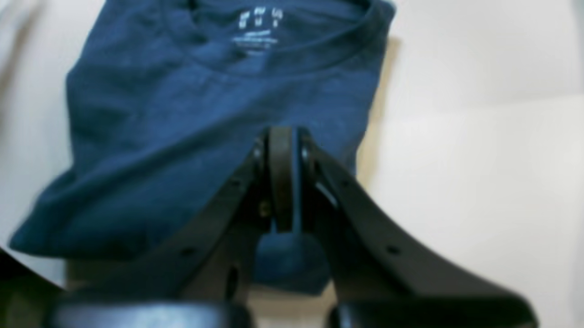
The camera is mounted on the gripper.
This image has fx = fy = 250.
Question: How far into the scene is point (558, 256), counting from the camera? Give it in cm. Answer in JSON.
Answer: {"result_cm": 17.4}

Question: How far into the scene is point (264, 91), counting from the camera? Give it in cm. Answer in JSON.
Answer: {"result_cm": 17.4}

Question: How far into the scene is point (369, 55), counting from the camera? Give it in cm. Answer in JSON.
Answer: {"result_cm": 18.9}

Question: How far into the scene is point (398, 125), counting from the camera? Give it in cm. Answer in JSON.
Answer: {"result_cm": 19.8}

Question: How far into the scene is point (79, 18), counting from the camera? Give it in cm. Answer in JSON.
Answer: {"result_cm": 22.0}

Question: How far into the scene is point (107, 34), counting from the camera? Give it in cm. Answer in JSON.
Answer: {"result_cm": 18.4}

